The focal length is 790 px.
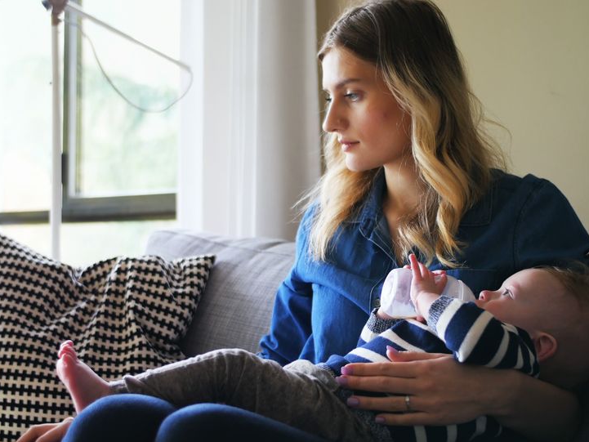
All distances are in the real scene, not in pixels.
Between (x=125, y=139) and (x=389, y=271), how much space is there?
2.02 meters

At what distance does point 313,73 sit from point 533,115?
0.69 metres

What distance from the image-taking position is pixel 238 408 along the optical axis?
40.7 inches

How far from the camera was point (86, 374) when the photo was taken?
1165mm

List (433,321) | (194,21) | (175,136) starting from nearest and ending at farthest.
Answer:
1. (433,321)
2. (194,21)
3. (175,136)

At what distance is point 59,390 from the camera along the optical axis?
1597 millimetres

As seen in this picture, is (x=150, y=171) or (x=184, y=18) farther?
(x=150, y=171)

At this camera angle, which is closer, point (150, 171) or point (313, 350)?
point (313, 350)

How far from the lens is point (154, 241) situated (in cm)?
209

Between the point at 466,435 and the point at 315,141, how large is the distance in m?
1.28

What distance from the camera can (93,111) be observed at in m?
3.27

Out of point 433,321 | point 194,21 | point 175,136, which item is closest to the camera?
point 433,321

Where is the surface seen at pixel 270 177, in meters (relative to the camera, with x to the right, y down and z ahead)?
(-0.07, -0.13, 2.34)

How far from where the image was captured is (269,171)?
7.66 ft

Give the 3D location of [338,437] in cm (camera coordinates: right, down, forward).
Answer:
(6, 30, 112)

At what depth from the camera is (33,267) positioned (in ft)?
5.74

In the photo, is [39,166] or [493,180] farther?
[39,166]

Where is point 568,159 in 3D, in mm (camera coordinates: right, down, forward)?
(669, -149, 1918)

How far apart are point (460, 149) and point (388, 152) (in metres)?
0.14

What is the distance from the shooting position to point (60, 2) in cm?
198

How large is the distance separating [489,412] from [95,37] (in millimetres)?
2547

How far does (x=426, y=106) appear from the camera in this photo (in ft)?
4.80

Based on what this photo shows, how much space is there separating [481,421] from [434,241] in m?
0.35
